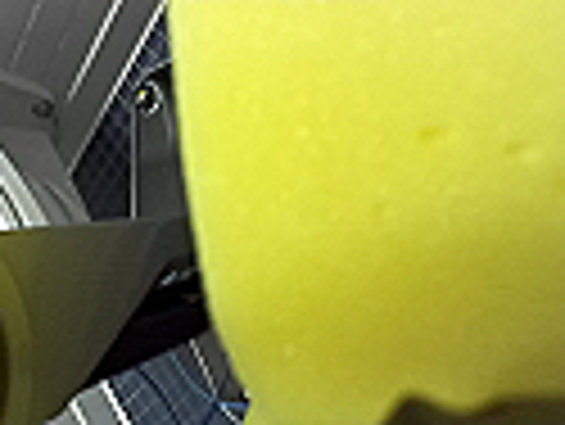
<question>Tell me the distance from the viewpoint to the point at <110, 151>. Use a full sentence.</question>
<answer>From where the picture was taken, the point at <110, 151> is about 1.140 m away.</answer>
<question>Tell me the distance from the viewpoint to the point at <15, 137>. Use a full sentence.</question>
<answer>From where the picture was taken, the point at <15, 137> is about 0.906 m away.</answer>
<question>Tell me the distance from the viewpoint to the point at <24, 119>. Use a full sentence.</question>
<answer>From where the picture was taken, the point at <24, 119> is about 0.919 m away.</answer>
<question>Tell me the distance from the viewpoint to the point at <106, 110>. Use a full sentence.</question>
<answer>From where the picture was taken, the point at <106, 110> is about 1.132 m away.</answer>
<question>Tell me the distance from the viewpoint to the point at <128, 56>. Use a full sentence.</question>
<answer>From where the picture was taken, the point at <128, 56> is about 1.055 m away.</answer>
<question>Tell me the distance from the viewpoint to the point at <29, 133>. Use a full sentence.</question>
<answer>From where the picture was taken, the point at <29, 133> is about 0.944 m away.</answer>
